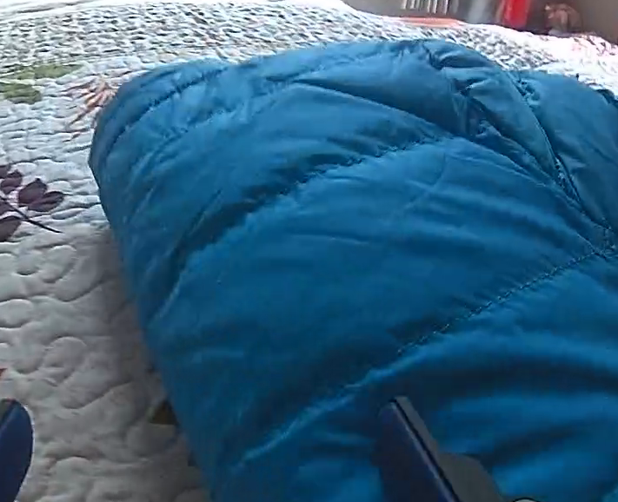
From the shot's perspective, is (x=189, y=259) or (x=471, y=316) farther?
(x=189, y=259)

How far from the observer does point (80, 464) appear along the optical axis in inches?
7.33

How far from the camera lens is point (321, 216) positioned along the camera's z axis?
0.165 m

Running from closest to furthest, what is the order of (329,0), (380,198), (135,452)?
(380,198), (135,452), (329,0)

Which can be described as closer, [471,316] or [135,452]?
[471,316]

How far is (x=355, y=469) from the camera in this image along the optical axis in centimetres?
12.2

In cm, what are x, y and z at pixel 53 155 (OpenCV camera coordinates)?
(-17.6, -6.9, 34.0)

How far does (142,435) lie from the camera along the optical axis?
0.663 feet

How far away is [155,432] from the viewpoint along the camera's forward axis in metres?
0.205

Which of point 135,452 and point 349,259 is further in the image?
point 135,452

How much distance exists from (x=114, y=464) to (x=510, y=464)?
0.491 ft

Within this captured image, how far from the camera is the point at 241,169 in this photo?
0.601ft

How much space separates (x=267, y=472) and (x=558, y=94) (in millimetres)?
193

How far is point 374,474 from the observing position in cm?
12.1

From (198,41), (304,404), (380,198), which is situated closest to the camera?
(304,404)

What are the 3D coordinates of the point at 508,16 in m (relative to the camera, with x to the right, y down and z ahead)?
(0.941, -1.047, 2.144)

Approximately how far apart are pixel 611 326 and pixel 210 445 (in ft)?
0.422

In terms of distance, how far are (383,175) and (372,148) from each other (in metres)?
0.015

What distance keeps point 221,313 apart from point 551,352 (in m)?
0.097

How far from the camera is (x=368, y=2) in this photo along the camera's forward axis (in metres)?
2.184

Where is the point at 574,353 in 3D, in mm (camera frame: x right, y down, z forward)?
(76, 27, 136)

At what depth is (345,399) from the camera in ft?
0.435

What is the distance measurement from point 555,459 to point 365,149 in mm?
117
